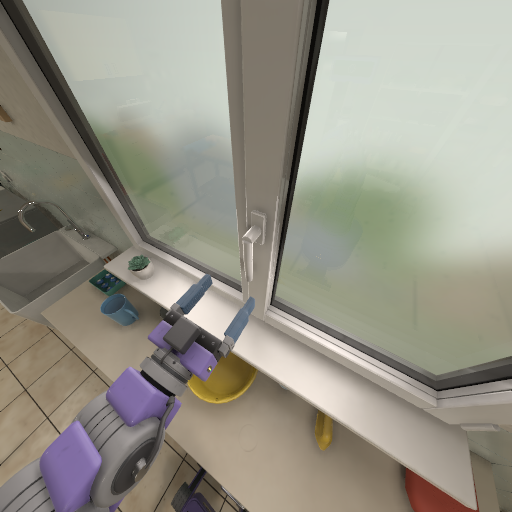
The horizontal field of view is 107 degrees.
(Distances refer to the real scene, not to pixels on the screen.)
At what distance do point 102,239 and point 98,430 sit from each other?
5.207ft

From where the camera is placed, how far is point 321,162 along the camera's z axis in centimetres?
31.0

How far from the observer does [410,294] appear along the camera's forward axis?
38.9cm

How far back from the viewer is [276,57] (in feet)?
0.603

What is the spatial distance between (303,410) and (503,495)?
3.171 ft

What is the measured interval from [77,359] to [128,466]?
214.9 cm

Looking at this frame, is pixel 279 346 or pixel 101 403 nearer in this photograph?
pixel 101 403

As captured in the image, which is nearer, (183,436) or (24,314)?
(183,436)

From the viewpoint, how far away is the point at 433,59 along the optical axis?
0.194m

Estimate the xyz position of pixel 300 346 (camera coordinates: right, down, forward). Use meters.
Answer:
(0.148, 0.300, 0.623)

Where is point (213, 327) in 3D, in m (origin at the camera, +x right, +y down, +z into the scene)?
(-0.149, 0.251, 0.660)

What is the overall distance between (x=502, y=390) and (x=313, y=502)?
670 mm

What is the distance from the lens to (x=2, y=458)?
1239mm

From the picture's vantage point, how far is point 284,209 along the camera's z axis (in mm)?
338

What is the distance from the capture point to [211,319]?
67.9 centimetres

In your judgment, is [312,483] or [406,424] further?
[312,483]

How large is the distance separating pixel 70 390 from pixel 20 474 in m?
2.003

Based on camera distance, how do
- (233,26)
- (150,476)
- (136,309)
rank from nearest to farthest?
(233,26) < (136,309) < (150,476)

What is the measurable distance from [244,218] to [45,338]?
8.216 ft

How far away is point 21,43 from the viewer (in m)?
0.414

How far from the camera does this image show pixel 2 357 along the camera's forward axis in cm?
163.2

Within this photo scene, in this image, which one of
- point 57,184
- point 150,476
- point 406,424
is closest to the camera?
point 406,424

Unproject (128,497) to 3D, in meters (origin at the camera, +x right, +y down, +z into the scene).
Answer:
(-0.775, 1.469, 1.141)
